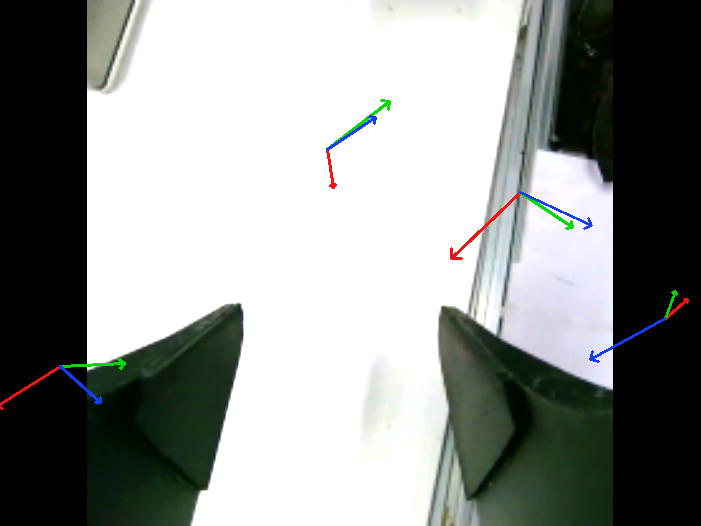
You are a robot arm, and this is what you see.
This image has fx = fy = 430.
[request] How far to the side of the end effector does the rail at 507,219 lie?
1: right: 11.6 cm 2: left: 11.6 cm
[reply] 1
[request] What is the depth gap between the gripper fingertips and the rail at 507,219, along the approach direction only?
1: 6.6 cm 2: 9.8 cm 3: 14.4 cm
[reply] 3
